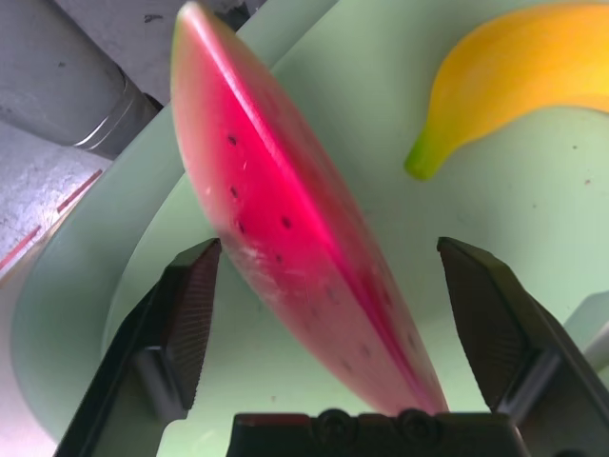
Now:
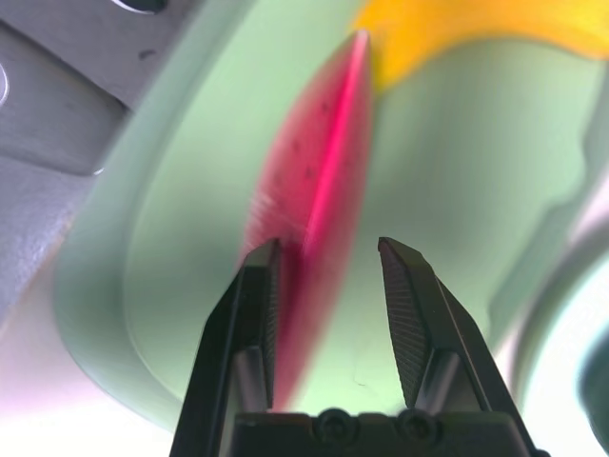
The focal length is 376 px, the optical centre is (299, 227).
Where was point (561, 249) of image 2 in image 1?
[584, 345]
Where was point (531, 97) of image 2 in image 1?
[590, 179]
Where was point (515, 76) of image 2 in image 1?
[579, 153]
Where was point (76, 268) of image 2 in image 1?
[40, 279]
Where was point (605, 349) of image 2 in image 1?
out of view
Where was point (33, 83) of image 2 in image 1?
[22, 27]
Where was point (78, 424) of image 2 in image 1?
out of view
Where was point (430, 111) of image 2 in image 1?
[486, 174]
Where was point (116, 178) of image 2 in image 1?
[112, 180]
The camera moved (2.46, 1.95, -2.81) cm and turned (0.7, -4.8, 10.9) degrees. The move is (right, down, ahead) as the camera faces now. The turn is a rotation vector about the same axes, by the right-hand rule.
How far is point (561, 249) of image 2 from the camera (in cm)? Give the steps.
Match in image 1: (584, 345)
Lens distortion: small
With the camera's turn undone = (584, 345) rotated by (-0.7, 4.8, -10.9) degrees = (658, 295)
Shift in x = 658 - 561 = 97 px
Pixels from centre = 658 - 299 = 359 px
Depth = (focal length · move right - pixels from centre · move ahead) / shift = (376 · 2.46 - 359 · (-2.81)) / 97 = (924.96 - (-1008.79)) / 97 = 1933.75 / 97 = 19.9 cm
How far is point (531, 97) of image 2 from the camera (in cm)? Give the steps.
Match in image 1: (590, 179)
Lens distortion: small
With the camera's turn undone = (590, 179) rotated by (-0.7, 4.8, -10.9) degrees = (628, 119)
Shift in x = 628 - 531 = 97 px
Pixels from centre = 628 - 299 = 329 px
Depth = (focal length · move right - pixels from centre · move ahead) / shift = (376 · 2.46 - 329 · (-2.81)) / 97 = (924.96 - (-924.49)) / 97 = 1849.45 / 97 = 19.1 cm
